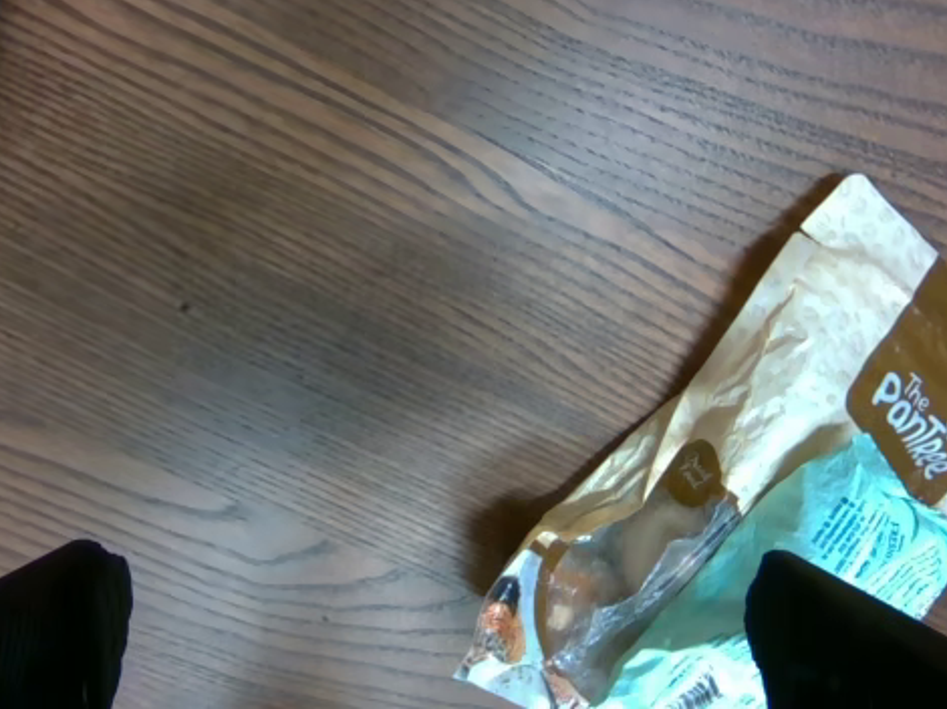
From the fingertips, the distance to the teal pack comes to 164 mm.
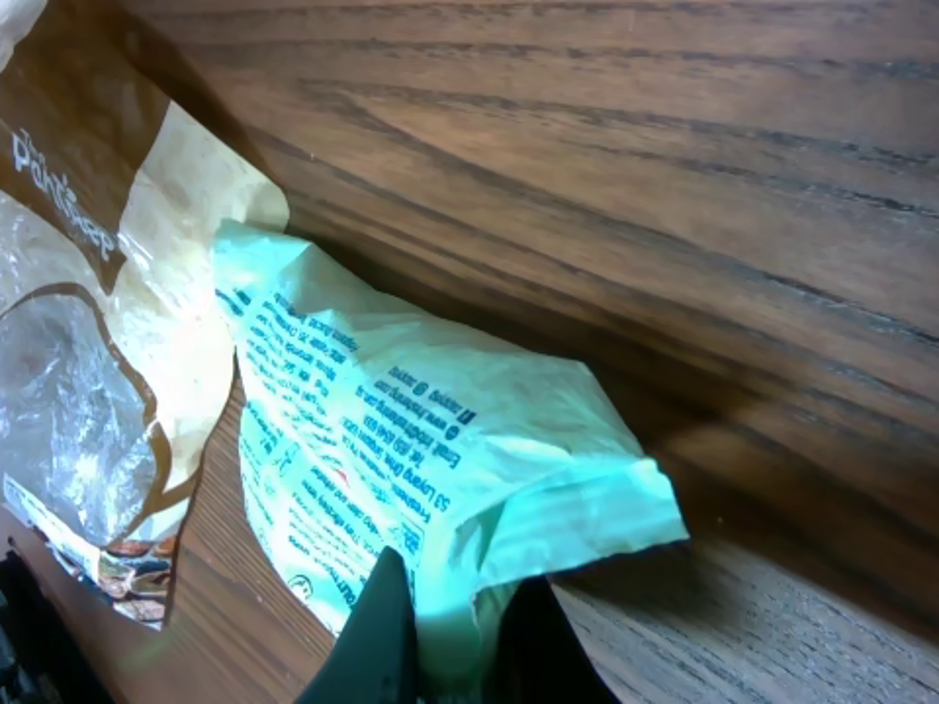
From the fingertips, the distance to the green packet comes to 25 mm.
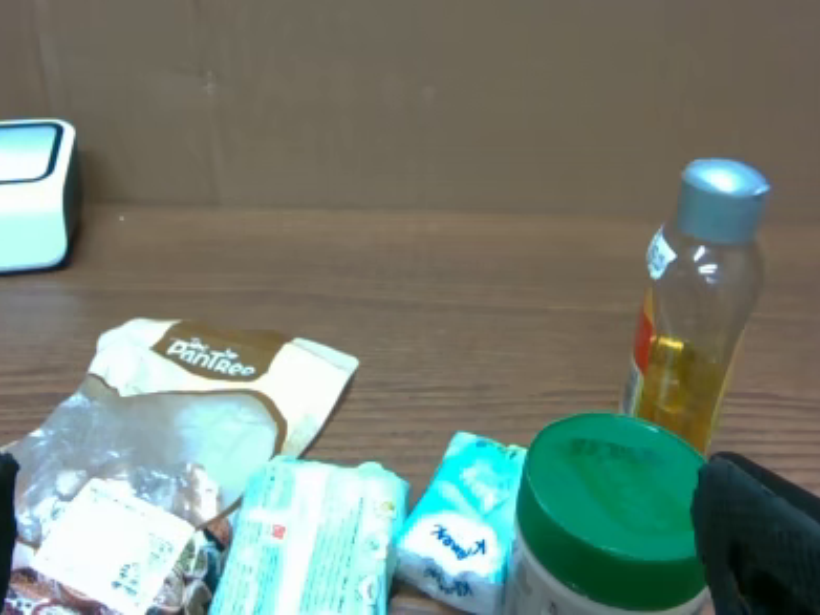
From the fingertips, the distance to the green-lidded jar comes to 143 mm.
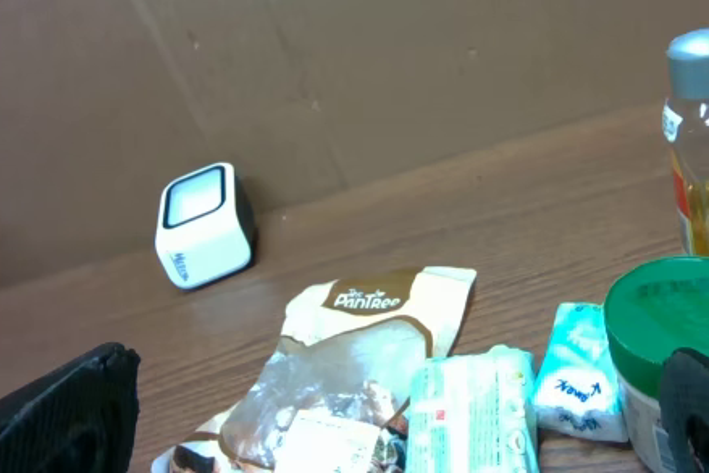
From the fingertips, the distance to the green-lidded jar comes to 166 mm.
